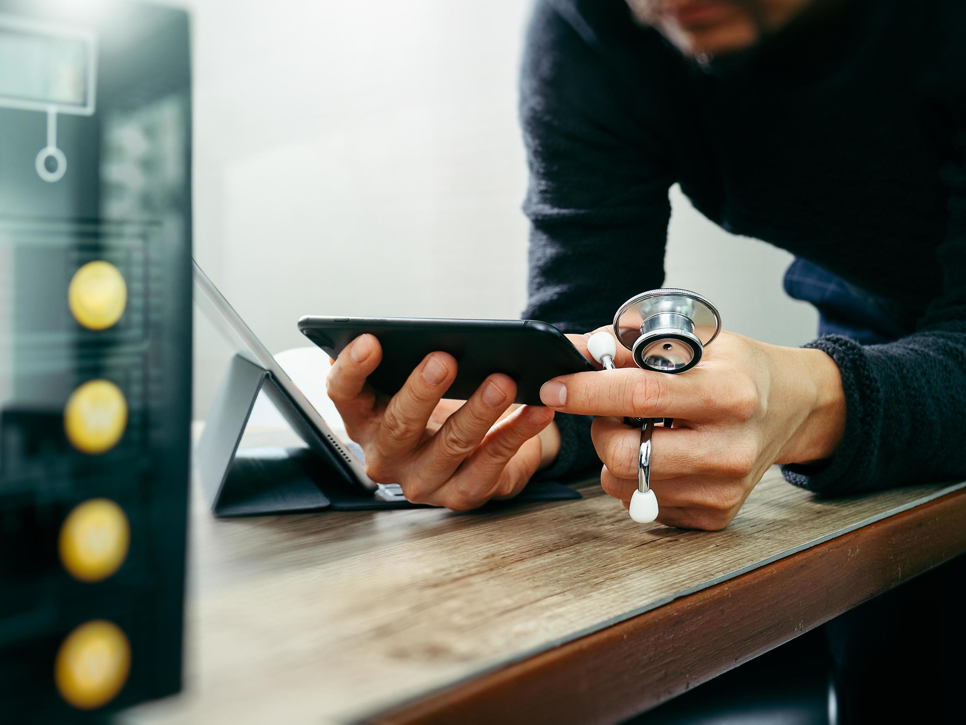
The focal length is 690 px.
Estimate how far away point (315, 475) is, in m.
0.495
